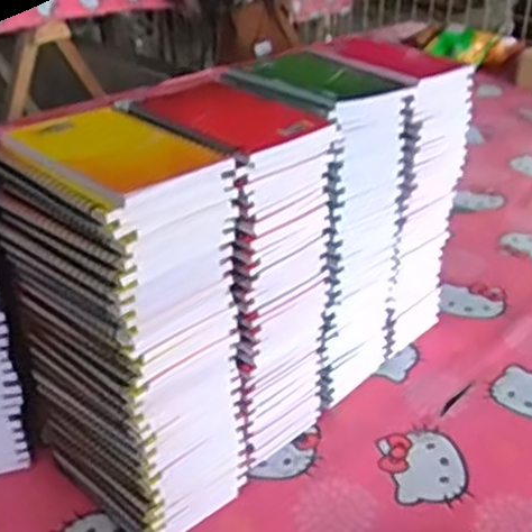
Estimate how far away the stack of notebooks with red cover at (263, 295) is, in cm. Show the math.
Endpoints: (193, 79), (313, 426)
Actual size ≈ 28.9 cm
Apparent size = √((313 - 193)² + (426 - 79)²) = 367 px
Focal length ≈ 790 px
Depth = focal length · actual size / apparent size = 790 · 28.9 / 367 = 62.2 cm
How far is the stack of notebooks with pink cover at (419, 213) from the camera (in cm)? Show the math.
Endpoints: (347, 36), (419, 336)
Actual size ≈ 30.1 cm
Apparent size = √((419 - 347)² + (336 - 36)²) = 309 px
Depth = focal length · actual size / apparent size = 790 · 30.1 / 309 = 77.0 cm
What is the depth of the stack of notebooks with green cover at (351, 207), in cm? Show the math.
Endpoints: (278, 53), (375, 373)
Actual size ≈ 29.5 cm
Apparent size = √((375 - 278)² + (373 - 53)²) = 334 px
Depth = focal length · actual size / apparent size = 790 · 29.5 / 334 = 69.8 cm
